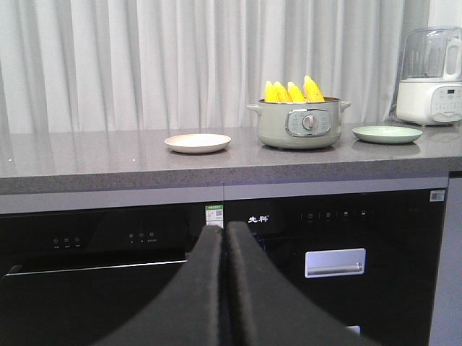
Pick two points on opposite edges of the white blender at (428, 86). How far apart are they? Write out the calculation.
Physical size ≈ 36.2 cm
Edges: (428, 28), (428, 125)
Size in the image = 125 - 28 = 97 px
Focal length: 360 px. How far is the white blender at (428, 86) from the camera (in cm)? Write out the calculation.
Depth = focal length · physical size / size in the image = 360 · 36.2 / 97 = 134.4 cm
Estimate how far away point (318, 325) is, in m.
0.064
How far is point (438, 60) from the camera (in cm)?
136.2
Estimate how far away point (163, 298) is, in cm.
7.6
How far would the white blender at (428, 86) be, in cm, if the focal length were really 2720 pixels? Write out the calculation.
Depth = focal length · physical size / size in the image = 2720 · 36.2 / 97 = 1015.1 cm
